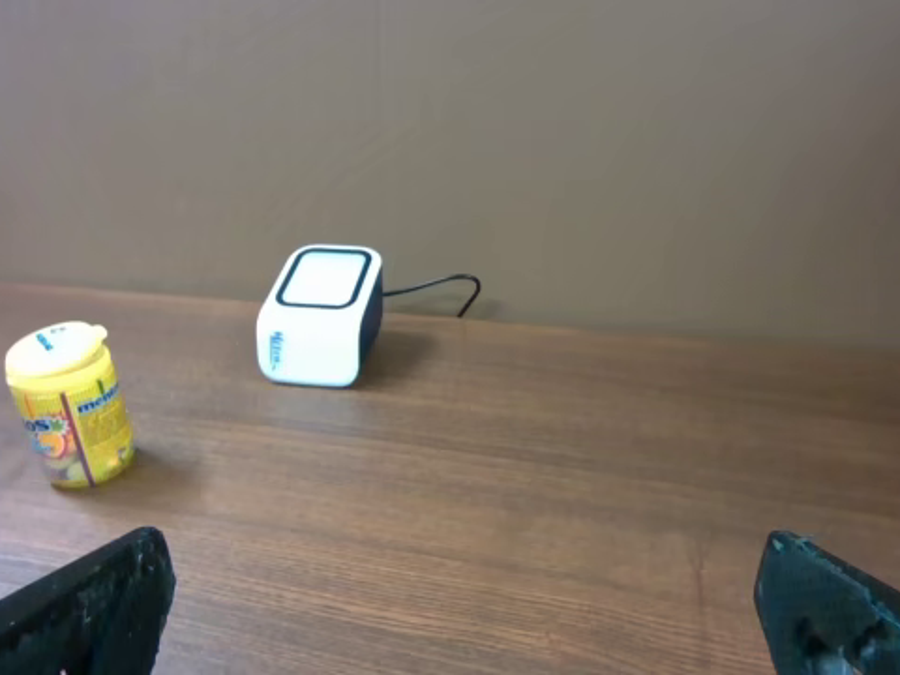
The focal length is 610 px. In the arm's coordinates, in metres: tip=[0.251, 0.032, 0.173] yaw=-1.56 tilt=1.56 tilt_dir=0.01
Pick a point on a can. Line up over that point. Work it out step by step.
Can: pixel (60, 372)
Going straight down, the gripper lands: below the image
Offset right in the image ≈ -0.244 m
Offset up in the image ≈ 0.246 m
Image right, in the arm's axes = (cos(yaw), sin(yaw)) = (cos(-1.56), sin(-1.56)) = (0.011, -1.000)
Image up, in the arm's axes = (-sin(yaw), cos(yaw)) = (1.000, 0.011)
Move = offset right · image right + offset up · image up = -0.244 · (0.011, -1.000) + 0.246 · (1.000, 0.011) = (0.243, 0.247) m
New position = tip + move = (0.251, 0.032) + (0.243, 0.247) = (0.494, 0.279) m
Length of the move = √(0.243² + 0.247²) = 0.346 m
Lined up before the move (within 0.02 m)? 0.346 ≥ 0.02, so no
